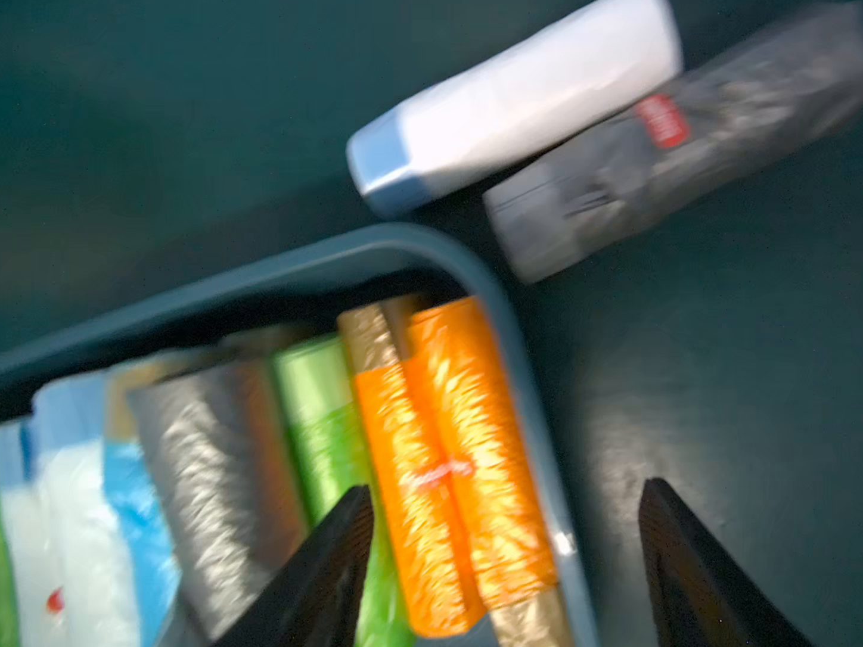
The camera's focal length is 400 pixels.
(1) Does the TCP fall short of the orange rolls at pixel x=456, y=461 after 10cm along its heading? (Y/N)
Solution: N.
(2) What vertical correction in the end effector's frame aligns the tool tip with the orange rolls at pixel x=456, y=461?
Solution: Go 2.3in down.
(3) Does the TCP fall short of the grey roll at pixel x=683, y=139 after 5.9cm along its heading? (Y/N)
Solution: Y.
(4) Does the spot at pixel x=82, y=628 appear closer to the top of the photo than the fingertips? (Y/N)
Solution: N.
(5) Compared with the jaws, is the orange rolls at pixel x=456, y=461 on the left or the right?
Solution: For the orange rolls at pixel x=456, y=461, it's left.
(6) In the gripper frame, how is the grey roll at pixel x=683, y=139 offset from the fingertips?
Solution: The gripper should go 2.8in right, 2.6in up and 4.1in forward.
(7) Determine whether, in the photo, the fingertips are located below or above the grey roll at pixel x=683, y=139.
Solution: The fingertips appear below the grey roll at pixel x=683, y=139 in the photo.
